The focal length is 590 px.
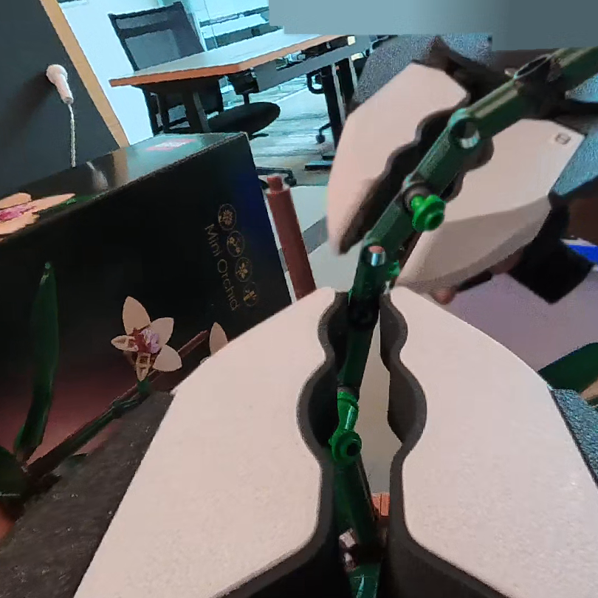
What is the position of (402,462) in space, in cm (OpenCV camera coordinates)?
(1.5, 2.3, 7.9)

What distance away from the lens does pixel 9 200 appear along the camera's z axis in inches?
10.02

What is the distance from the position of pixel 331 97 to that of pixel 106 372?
130.75 inches

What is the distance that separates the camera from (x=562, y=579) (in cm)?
6.2

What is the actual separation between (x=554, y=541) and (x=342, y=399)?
2.99 inches

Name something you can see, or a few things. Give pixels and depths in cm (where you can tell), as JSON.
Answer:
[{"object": "black set box", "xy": [35, 317], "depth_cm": 21.6}, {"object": "dark green segmented stem", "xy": [353, 363]}]

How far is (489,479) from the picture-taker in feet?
0.248

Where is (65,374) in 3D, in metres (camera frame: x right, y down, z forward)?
(-0.084, 0.029, 0.226)

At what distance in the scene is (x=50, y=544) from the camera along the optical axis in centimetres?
7.4

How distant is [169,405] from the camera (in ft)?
0.311

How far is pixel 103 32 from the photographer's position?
5271mm

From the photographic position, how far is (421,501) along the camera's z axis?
0.241ft

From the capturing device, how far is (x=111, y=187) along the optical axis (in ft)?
0.785

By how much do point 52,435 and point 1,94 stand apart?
198mm
